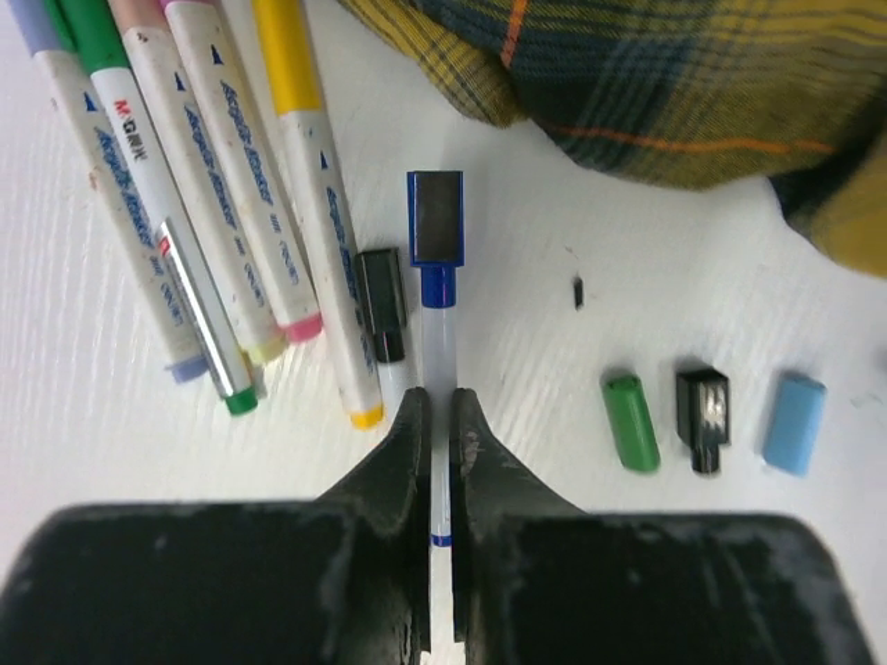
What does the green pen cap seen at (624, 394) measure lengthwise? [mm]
I'd put the green pen cap seen at (624, 394) at 33 millimeters.
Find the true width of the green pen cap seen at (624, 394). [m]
Just about 0.012 meters.
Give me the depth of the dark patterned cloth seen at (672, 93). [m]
About 0.113 meters from the camera.
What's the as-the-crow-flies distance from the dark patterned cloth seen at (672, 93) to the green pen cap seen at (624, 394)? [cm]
I get 8.8 centimeters.
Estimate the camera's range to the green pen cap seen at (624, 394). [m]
The depth is 0.166 meters.
